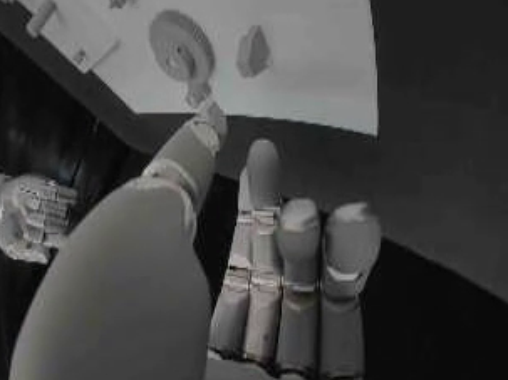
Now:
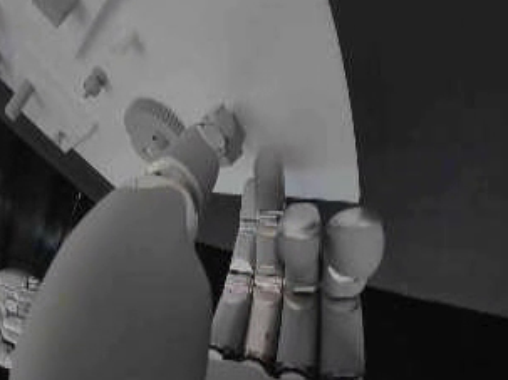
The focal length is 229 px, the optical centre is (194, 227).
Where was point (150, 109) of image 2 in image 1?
[176, 21]
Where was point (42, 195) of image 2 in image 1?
[57, 122]
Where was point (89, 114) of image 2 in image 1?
[112, 29]
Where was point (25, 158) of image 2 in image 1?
[41, 85]
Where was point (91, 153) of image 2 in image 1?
[111, 71]
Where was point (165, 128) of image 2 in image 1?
[190, 40]
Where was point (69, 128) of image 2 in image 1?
[90, 45]
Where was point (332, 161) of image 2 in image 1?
[353, 90]
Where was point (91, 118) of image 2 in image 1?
[114, 32]
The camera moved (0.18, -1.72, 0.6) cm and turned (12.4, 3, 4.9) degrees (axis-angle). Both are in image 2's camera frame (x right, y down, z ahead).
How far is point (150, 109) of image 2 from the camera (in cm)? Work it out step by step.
Match in image 1: (176, 21)
Lens distortion: too large to triangulate
Depth by eye ≈ 15.8 cm
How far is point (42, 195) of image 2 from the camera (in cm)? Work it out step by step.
Match in image 1: (57, 122)
Lens distortion: too large to triangulate
Depth by eye ≈ 114.9 cm
